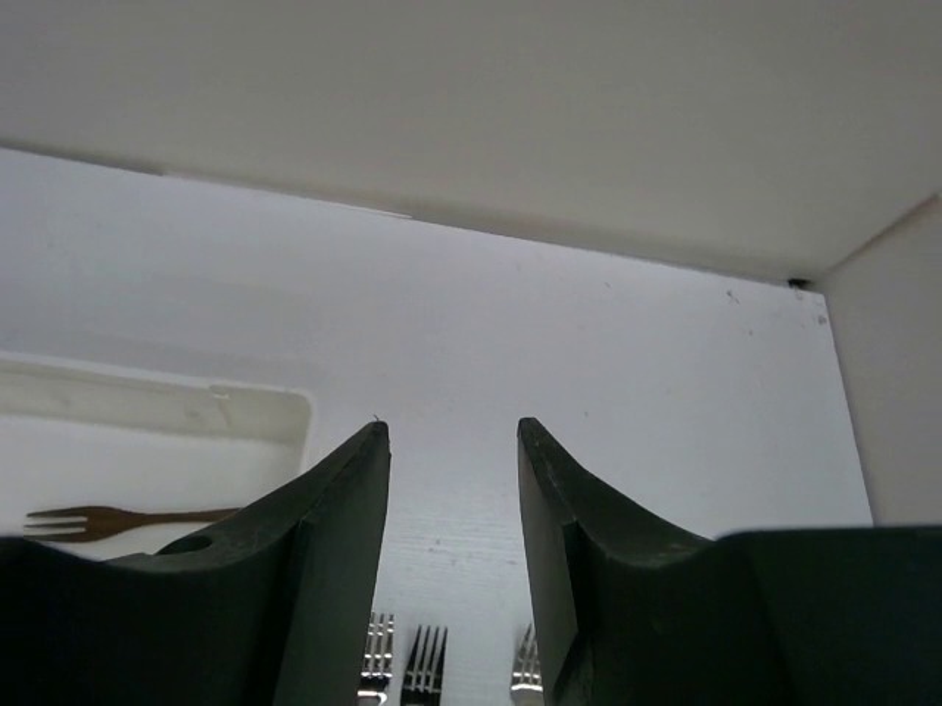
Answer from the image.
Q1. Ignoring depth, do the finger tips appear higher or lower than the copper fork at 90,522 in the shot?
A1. higher

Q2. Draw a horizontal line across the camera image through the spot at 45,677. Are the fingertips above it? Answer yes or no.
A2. yes

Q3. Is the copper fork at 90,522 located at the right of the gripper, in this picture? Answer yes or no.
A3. no

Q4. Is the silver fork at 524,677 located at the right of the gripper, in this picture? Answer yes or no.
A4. yes

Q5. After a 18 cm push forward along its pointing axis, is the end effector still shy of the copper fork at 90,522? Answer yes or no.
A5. no

